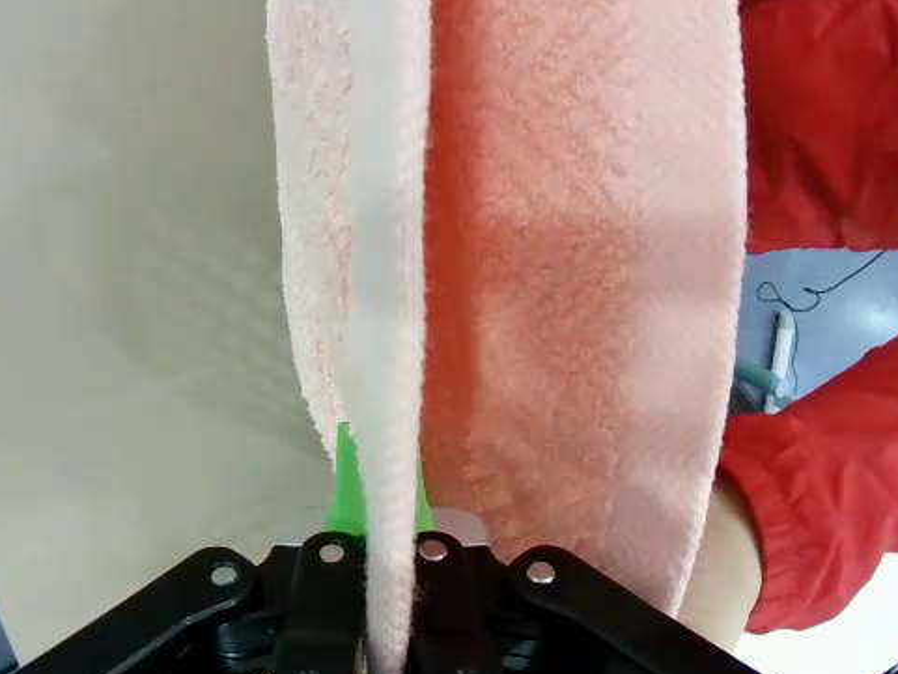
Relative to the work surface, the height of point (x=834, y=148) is one hundred eighty-four millimetres.
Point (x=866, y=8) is two hundred twenty-one millimetres above the work surface.
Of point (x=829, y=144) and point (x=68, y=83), point (x=829, y=144) is higher.
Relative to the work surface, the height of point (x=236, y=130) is zero millimetres.
